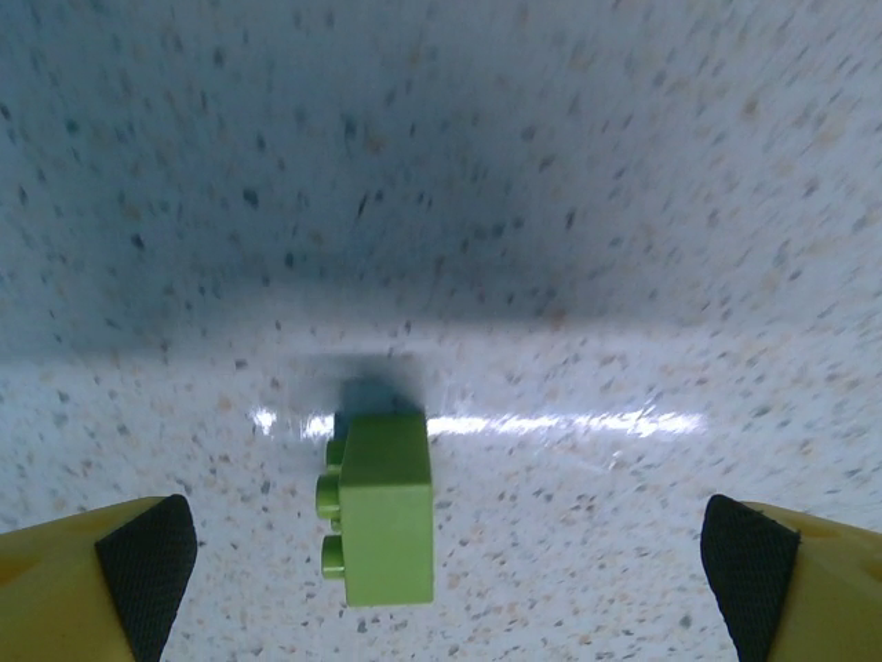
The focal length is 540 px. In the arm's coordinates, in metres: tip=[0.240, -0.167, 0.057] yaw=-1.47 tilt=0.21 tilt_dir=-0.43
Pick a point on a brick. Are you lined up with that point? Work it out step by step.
Brick: pixel (378, 509)
Spot straight below the gripper: (435, 450)
Gap right in the image ≈ -0.013 m
Gap up in the image ≈ -0.008 m
Image right, in the arm's axes = (cos(yaw), sin(yaw)) = (cos(-1.47), sin(-1.47)) = (0.101, -0.995)
Image up, in the arm's axes = (-sin(yaw), cos(yaw)) = (0.995, 0.101)
Move = gap right * image right + gap up * image up = -0.013 * (0.101, -0.995) + (-0.008) * (0.995, 0.101) = (-0.009, 0.012) m
New position = tip + move = (0.240, -0.167) + (-0.009, 0.012) = (0.231, -0.155) m
Distance to move = sqrt((-0.009)^2 + 0.012^2) = 0.015 m
Lined up (within 0.02 m)? 0.015 < 0.02, so yes
